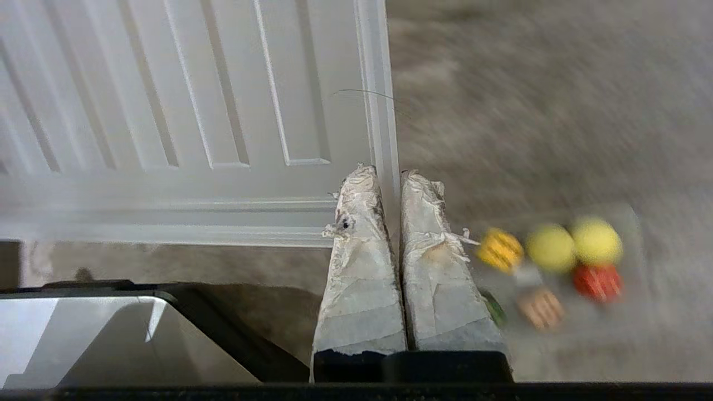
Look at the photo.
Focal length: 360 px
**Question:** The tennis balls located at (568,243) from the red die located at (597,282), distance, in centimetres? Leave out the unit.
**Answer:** 7.4

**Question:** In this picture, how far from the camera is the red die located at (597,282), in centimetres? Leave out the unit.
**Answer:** 54.0

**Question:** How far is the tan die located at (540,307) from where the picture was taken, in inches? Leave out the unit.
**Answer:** 21.4

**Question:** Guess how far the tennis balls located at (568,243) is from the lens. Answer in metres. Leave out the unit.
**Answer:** 0.541

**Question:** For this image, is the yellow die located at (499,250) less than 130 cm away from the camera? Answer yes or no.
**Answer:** yes

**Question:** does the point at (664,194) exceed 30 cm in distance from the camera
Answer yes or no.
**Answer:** yes

